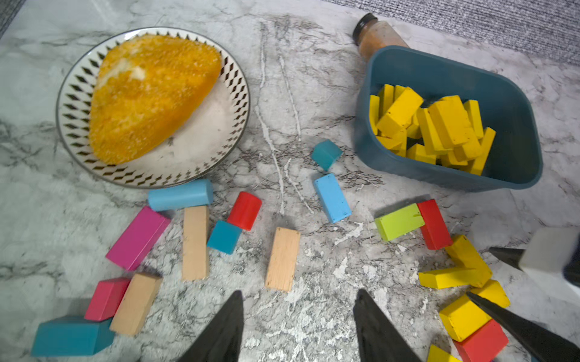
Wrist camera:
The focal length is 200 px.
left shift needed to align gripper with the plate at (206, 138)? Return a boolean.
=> True
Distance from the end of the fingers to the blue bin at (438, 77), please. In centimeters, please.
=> 35
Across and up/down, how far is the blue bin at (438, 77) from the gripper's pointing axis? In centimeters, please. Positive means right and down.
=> 21, -9
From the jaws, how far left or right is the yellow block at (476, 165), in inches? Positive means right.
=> 10
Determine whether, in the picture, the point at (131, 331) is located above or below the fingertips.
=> Below
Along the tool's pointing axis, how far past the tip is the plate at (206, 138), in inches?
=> 8
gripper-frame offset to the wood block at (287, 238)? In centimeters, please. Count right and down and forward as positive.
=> -1, 6, 11
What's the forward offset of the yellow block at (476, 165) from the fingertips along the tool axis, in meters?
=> 0.20
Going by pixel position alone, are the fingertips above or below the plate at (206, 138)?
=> Below
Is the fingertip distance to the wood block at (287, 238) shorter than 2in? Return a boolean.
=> False
